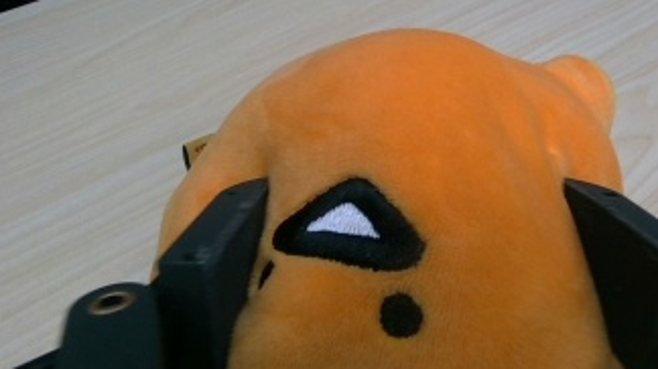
The width across the stitched black eye at 350,230 works out to 15mm.
The physical length of the stitched black eye at 350,230 comes to roughly 22mm.
